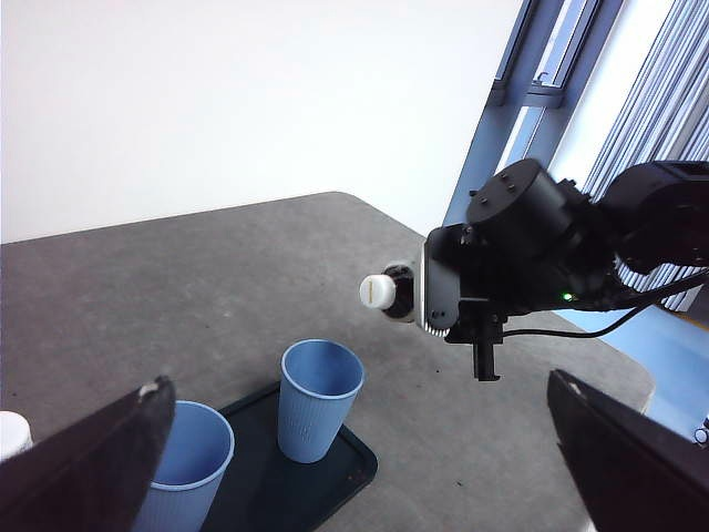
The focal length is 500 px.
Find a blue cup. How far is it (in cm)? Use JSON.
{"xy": [324, 374], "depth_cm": 54.4}
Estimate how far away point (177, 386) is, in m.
0.579
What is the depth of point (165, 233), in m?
0.861
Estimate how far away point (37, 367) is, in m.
0.549
